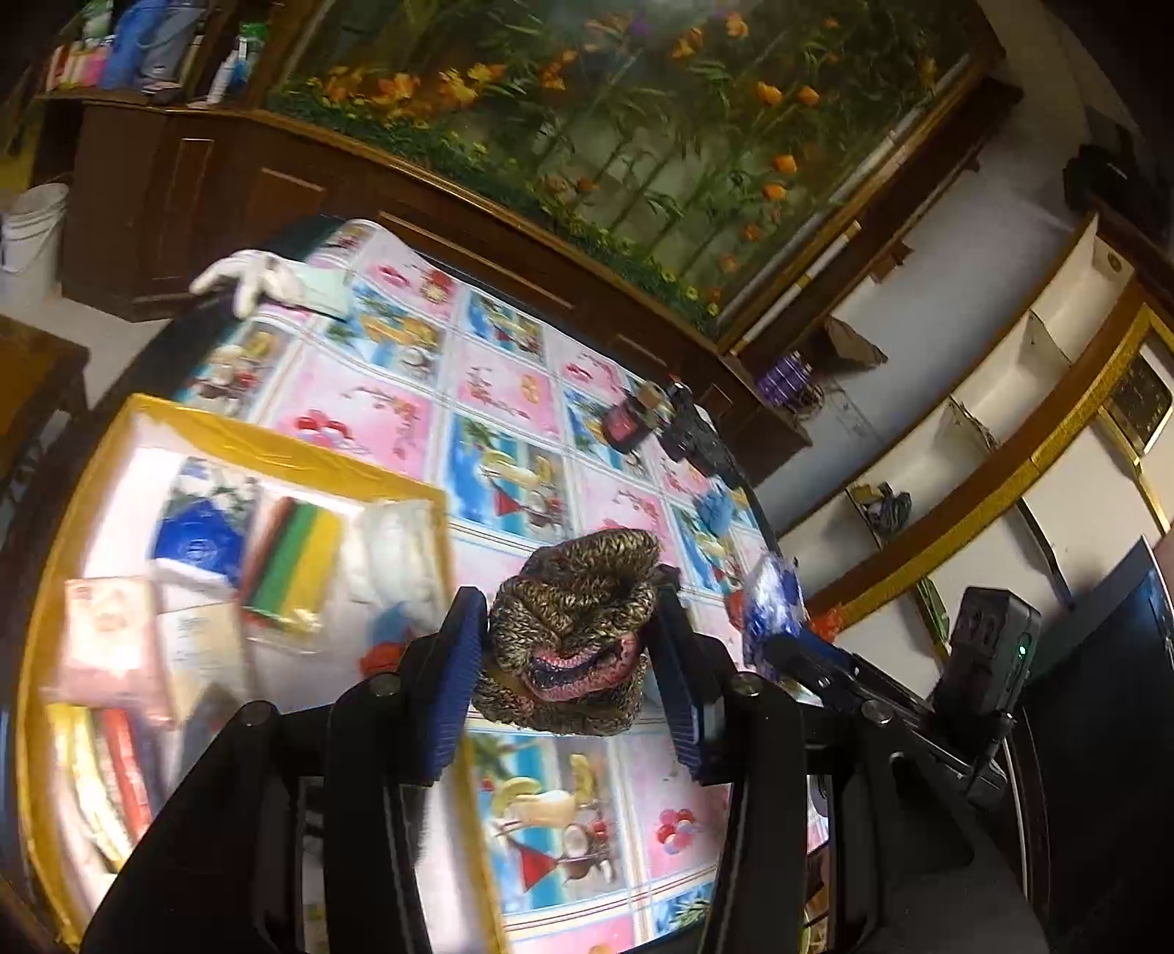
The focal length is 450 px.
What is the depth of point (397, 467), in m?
0.34
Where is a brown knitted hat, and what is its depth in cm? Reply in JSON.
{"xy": [577, 632], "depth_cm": 10.4}
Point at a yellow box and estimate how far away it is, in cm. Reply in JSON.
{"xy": [294, 452], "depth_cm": 24.7}
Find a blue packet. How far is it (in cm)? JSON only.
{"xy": [199, 540], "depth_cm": 18.1}
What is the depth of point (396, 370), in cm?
41.2
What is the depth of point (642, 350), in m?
1.51
